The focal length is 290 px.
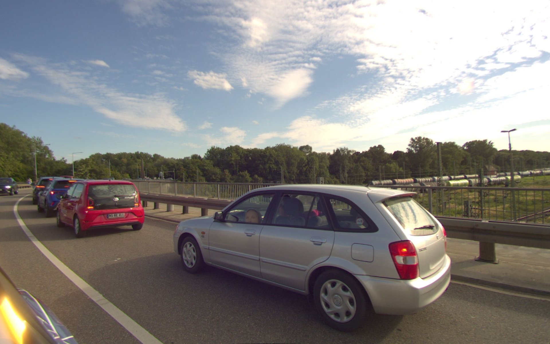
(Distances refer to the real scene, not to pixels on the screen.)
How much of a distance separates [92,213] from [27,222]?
17.8 feet

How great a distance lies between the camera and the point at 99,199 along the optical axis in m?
7.30

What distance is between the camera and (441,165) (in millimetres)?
54337

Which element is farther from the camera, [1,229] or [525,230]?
[1,229]

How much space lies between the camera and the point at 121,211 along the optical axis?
7.56m

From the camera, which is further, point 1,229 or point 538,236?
point 1,229

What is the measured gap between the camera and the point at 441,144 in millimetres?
54006

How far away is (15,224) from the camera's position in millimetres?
9589

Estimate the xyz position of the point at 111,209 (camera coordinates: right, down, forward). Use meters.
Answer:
(-4.19, 0.99, 7.50)

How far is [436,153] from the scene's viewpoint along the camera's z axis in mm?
54376

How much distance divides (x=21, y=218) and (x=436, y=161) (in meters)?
60.1

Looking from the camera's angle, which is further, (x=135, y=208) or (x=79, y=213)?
(x=135, y=208)

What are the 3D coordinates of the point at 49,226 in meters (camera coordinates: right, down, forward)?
(-7.19, 1.76, 9.30)

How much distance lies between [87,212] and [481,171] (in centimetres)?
3975

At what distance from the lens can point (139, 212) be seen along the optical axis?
26.3 feet

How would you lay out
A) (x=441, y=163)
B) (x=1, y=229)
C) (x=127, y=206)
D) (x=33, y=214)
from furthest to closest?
(x=441, y=163) → (x=33, y=214) → (x=1, y=229) → (x=127, y=206)

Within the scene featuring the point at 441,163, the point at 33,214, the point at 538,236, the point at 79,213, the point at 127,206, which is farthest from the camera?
the point at 441,163

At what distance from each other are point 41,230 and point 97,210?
2903mm

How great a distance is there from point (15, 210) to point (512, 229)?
767 inches

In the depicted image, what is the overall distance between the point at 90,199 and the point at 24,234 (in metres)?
2.51

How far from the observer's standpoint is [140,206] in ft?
26.5

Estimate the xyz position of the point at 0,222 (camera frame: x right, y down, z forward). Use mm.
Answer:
(-9869, 1804, 10437)

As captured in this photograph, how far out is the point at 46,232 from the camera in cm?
821
